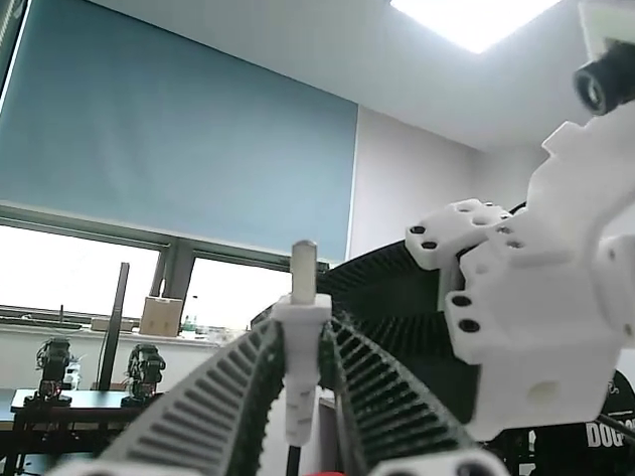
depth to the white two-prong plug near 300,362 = 0.14 m
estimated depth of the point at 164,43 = 2.00 m
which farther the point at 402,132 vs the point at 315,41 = The point at 402,132
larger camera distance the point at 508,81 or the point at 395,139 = The point at 395,139
